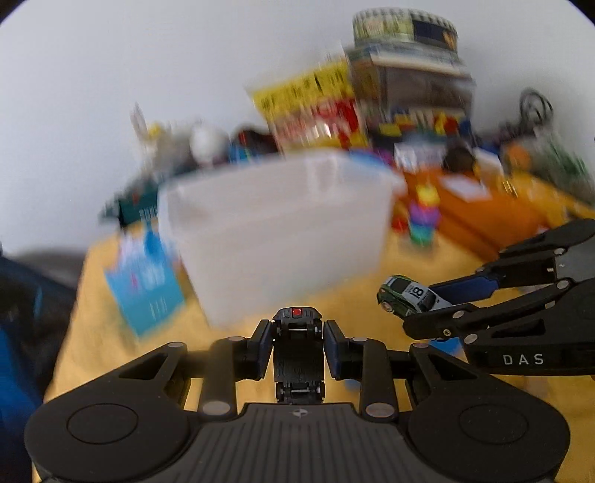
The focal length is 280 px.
Input: Tell me the distance from the viewpoint to the point at (281, 105). Report lengths in mm.
Output: 586
Input: Work out whether the point at (66, 277) or the point at (291, 388) is the more distant one.
Output: point at (66, 277)
Input: What is the direct line distance between the point at (184, 120) and the point at (140, 324)? Report lengths in mm.
Output: 479
Input: How far away from the viewer does the point at (160, 163) sit? Report lengths in mm.
Output: 533
Input: So which is further, the point at (140, 324) or the point at (184, 120)?
Output: point at (184, 120)
